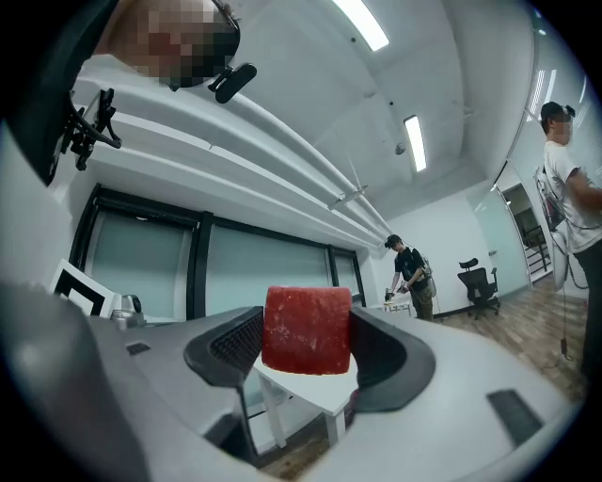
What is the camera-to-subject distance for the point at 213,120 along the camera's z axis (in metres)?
0.567

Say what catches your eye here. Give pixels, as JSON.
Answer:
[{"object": "white table", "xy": [306, 391]}]

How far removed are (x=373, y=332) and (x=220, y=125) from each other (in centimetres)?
100.7

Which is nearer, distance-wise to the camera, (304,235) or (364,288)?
(304,235)

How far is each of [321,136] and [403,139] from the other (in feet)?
5.141

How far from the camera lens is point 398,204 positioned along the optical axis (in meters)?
3.157

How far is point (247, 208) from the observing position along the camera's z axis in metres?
1.010

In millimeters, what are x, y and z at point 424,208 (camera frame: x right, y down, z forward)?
(2779, -768, 2685)

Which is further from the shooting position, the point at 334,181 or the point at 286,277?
the point at 286,277

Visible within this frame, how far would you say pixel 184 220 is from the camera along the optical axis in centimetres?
84.9

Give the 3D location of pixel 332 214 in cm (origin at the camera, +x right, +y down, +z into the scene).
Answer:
(34.2, -33.6, 170.5)

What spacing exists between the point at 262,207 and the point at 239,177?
29.7cm

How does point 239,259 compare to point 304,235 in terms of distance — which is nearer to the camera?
point 239,259

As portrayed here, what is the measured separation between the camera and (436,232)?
243.5cm

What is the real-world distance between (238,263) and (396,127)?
2977 millimetres

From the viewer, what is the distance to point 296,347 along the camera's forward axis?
84 mm

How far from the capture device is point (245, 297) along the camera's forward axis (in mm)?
1085

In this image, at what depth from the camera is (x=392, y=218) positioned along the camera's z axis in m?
3.215
